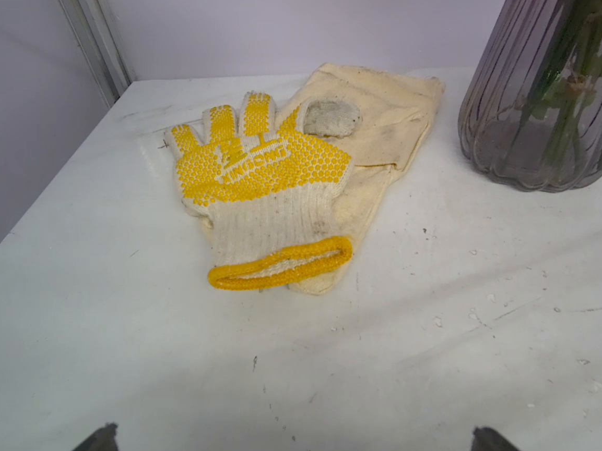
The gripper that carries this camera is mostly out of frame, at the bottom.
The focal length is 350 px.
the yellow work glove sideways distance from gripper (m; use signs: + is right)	-0.023
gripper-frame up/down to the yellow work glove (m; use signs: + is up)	+0.022
